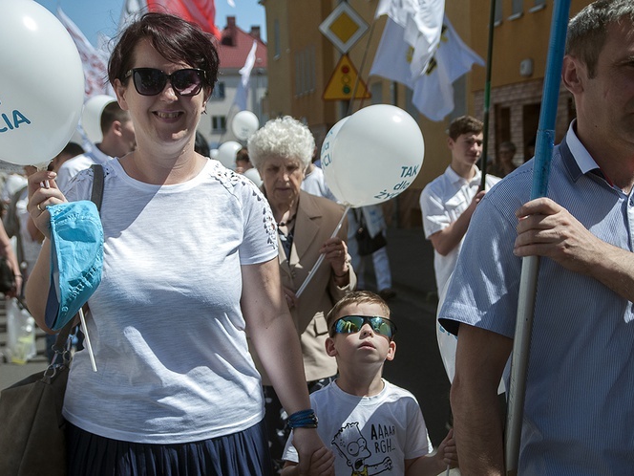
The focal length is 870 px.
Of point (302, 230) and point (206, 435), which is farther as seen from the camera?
point (302, 230)

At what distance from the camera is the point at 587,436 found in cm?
205

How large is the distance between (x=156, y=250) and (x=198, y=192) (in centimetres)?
23

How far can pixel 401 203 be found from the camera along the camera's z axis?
22.4 m

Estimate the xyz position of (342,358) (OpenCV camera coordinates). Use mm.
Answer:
(99, 473, 3400)

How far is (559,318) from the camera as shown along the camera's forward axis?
208 centimetres

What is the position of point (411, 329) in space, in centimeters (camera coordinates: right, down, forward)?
(102, 99, 940)

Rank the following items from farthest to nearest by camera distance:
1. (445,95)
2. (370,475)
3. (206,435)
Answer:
(445,95)
(370,475)
(206,435)

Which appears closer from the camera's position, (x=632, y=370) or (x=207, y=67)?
(x=632, y=370)

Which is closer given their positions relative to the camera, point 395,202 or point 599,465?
point 599,465

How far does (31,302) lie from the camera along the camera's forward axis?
2.49 meters

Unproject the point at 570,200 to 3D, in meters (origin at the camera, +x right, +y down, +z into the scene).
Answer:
(0.62, -0.09, 2.12)

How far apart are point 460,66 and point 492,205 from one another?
23.0ft

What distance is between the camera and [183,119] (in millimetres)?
2590

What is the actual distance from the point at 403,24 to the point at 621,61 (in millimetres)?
6074

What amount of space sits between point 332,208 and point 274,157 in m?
0.39

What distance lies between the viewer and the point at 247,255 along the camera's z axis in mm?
2643

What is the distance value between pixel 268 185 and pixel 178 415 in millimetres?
2021

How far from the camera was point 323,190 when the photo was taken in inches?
310

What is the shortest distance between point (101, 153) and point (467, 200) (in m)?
2.57

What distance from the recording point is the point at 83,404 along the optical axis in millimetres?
2485

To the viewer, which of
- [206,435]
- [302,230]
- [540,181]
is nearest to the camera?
[540,181]

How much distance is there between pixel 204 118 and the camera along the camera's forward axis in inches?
2279
